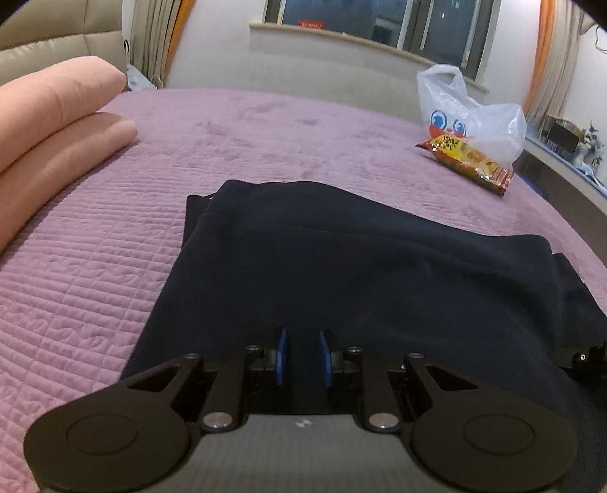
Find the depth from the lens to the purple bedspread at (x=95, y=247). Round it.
approximately 9 in

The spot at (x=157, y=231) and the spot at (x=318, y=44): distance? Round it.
approximately 67 in

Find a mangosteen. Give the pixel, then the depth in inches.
not in frame

